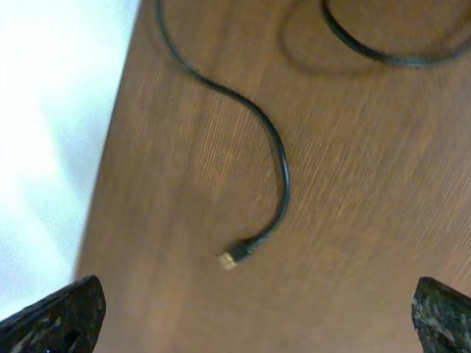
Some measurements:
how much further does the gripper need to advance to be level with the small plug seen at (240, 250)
6.8 inches
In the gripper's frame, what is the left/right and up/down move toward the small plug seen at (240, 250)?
Left: 0.7 inches, then down: 4.6 inches
